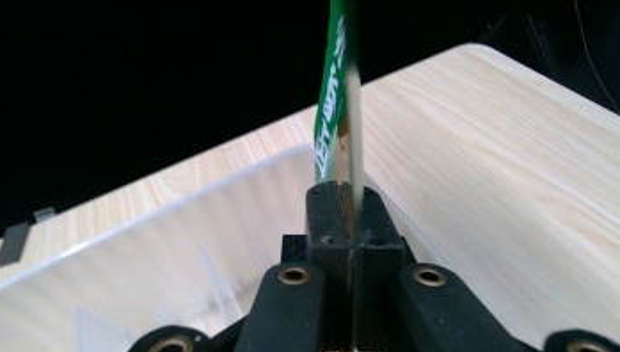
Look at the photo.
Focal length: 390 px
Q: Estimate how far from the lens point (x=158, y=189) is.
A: Its depth is about 357 mm.
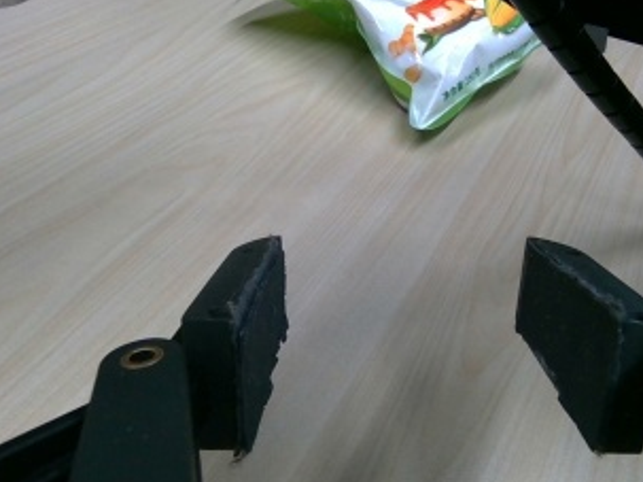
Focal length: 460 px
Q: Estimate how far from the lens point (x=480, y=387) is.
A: Its depth is about 169 mm.
